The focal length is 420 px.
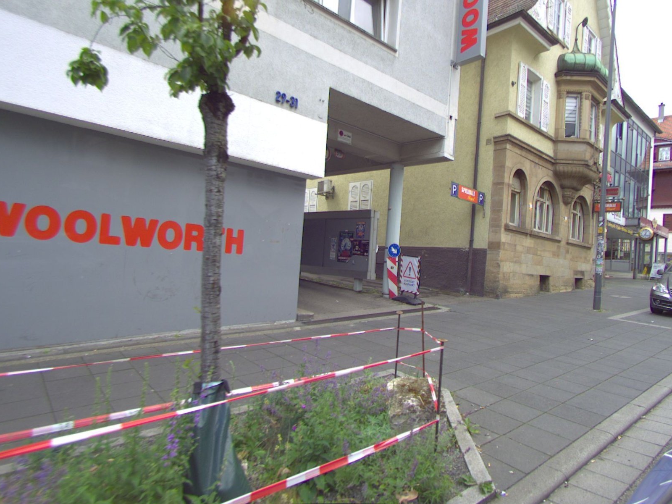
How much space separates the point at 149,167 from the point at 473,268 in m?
9.63

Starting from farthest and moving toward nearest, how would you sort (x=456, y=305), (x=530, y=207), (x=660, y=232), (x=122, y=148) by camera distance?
(x=660, y=232)
(x=530, y=207)
(x=456, y=305)
(x=122, y=148)

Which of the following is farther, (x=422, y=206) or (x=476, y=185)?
(x=422, y=206)

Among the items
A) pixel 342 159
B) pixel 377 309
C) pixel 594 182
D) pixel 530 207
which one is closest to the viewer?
pixel 377 309

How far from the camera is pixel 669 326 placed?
848cm

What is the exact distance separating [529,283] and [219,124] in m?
12.6

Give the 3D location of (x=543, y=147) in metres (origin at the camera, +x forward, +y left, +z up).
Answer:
(13.44, -6.76, 3.28)

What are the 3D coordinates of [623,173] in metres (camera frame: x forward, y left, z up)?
(26.25, -18.38, 4.81)

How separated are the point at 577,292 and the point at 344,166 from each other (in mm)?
8745

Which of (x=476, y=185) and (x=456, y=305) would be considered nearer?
(x=456, y=305)

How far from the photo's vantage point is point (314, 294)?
10.0 m

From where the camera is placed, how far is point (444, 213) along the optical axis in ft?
44.4

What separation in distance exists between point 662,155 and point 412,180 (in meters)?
36.0

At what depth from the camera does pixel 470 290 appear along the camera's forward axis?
12.5 m

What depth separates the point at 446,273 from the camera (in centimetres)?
1326

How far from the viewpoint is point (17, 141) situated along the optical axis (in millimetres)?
4871

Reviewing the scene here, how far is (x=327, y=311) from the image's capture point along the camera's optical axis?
27.2 ft

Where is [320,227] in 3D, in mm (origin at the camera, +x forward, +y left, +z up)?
(12449, 463, 714)

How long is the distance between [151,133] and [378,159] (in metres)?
6.59

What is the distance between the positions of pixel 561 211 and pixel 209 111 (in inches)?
589

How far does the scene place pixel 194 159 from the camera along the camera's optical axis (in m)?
6.18

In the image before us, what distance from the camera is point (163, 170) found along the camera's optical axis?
5.93 m

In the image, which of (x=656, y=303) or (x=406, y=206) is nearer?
(x=656, y=303)
